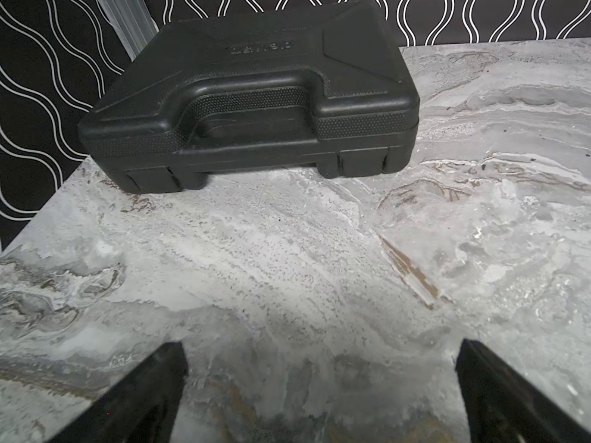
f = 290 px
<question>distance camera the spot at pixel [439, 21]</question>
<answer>32.9 centimetres</answer>
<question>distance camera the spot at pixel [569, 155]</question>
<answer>19.7 centimetres</answer>
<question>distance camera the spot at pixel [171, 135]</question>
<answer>20.3 centimetres</answer>
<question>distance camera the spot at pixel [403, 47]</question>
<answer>36.2 centimetres</answer>
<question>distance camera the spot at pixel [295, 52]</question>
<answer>22.3 centimetres</answer>
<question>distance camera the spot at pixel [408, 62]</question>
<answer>31.2 centimetres</answer>
